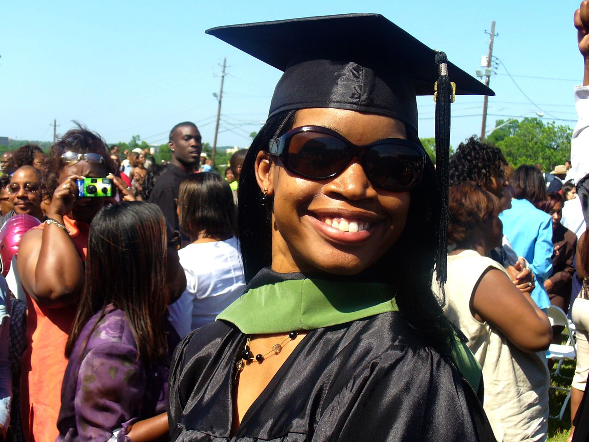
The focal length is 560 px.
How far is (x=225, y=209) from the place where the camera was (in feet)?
12.0

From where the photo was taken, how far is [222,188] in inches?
146

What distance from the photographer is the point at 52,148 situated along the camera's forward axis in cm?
347

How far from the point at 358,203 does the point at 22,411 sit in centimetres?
221

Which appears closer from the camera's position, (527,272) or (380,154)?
(380,154)

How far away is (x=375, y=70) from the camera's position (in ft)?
4.79

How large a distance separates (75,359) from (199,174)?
183 cm

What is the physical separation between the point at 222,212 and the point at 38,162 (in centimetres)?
339

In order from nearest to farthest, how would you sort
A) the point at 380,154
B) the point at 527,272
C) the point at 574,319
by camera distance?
the point at 380,154 → the point at 527,272 → the point at 574,319

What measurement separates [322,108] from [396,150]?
22 centimetres

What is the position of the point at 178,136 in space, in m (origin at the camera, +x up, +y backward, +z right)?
(0.93, -6.15, -1.28)

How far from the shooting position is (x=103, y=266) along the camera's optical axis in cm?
242

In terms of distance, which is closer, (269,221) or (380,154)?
(380,154)

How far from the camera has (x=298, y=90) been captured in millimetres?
1495

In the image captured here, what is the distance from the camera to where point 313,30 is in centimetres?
148

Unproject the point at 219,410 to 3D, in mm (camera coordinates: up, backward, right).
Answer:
(-493, -1454, -196)

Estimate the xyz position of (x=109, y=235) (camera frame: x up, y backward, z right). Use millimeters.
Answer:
(-63, -2422, -802)

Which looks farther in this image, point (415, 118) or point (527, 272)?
point (527, 272)

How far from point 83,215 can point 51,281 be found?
0.64 metres

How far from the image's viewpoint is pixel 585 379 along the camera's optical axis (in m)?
3.64

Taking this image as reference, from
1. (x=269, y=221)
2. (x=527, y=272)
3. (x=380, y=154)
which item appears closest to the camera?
(x=380, y=154)

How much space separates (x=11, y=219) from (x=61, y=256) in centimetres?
160

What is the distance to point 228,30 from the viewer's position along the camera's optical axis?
5.38 ft
